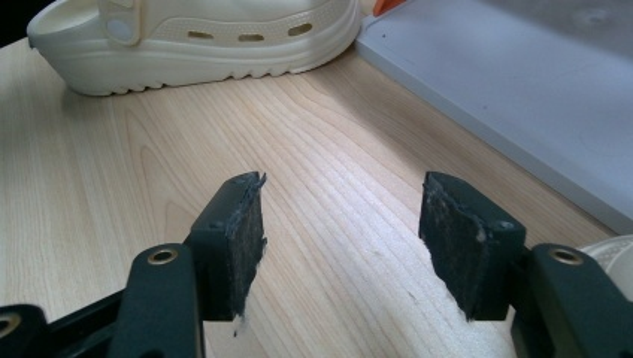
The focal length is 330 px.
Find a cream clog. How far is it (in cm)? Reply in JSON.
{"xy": [120, 46], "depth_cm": 24.5}
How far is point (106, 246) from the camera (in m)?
0.193
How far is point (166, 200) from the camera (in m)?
0.205
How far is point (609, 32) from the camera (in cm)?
21.3
